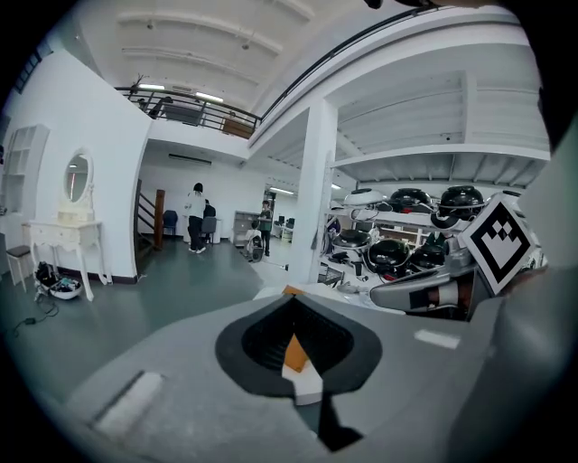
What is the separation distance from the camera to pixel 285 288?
3.533 ft

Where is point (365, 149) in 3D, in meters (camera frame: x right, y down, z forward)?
(1.496, -1.586, 2.301)

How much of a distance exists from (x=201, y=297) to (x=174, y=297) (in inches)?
12.31

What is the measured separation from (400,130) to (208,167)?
448.9 cm

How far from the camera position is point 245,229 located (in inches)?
173.92

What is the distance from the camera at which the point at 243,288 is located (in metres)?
1.776

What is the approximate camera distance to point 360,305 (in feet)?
3.539

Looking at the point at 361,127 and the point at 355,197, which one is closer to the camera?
the point at 355,197

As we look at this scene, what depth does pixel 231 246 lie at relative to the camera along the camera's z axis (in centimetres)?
376.2

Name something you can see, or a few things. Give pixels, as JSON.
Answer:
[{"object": "pillow", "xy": [295, 354]}]

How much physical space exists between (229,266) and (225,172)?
9.491ft

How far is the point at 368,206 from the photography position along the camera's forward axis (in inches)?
36.55

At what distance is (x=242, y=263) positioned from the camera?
8.777ft

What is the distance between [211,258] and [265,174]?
11.026ft

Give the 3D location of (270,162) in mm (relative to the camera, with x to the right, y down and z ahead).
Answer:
(-566, -1874, 3589)

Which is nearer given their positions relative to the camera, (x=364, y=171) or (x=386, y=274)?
(x=386, y=274)

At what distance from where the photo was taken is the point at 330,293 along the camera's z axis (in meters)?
0.962

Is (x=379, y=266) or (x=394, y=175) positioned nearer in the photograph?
(x=379, y=266)
